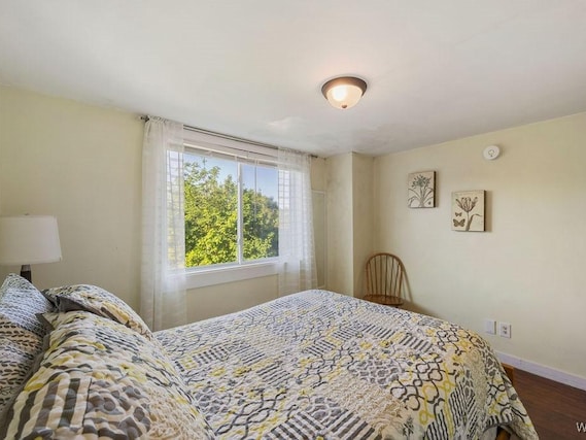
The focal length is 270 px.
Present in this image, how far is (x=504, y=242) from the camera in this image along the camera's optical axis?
2528mm

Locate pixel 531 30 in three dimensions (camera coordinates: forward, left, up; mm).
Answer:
(1213, -1135, 899)

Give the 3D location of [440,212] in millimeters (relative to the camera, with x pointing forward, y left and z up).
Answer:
(3006, -1705, 84)

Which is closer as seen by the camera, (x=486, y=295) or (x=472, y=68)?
(x=472, y=68)

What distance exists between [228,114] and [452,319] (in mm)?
3117

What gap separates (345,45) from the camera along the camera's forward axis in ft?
4.49

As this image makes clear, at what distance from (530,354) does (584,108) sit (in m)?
2.17

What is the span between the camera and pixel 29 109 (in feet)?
6.46

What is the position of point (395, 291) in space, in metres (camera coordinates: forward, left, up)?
(3.42, -1.35, -0.92)

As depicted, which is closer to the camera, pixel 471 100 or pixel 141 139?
pixel 471 100

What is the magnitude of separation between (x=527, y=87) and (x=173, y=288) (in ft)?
10.2

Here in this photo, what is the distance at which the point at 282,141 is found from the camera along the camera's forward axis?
3.04 meters

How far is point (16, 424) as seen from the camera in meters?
0.49

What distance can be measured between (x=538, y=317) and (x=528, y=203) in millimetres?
1045

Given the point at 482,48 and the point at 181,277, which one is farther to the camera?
the point at 181,277

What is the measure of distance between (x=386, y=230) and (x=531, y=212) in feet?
5.03

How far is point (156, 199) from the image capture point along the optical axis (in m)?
2.37

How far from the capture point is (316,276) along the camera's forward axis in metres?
3.56

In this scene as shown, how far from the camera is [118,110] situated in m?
2.29

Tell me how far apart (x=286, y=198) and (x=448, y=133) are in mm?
1881

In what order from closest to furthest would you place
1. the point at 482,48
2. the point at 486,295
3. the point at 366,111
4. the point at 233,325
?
the point at 482,48, the point at 233,325, the point at 366,111, the point at 486,295

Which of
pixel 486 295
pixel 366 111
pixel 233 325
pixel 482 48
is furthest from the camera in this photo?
pixel 486 295

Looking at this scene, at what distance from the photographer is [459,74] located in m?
1.59
